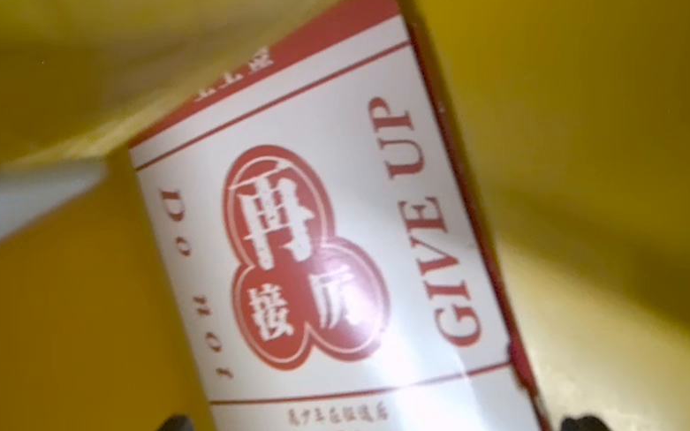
Q: Which is the more faraway one, the point at (503, 170) or the postcard at (357, 305)?
A: the postcard at (357, 305)
Q: Range to the point at (554, 208) (inches)?
A: roughly 5.0 in
Q: the point at (645, 164) or the point at (119, 321) nearer to camera
A: the point at (645, 164)
Q: Straight-line distance, the point at (617, 144) to the postcard at (357, 305) (inches)?
A: roughly 2.9 in
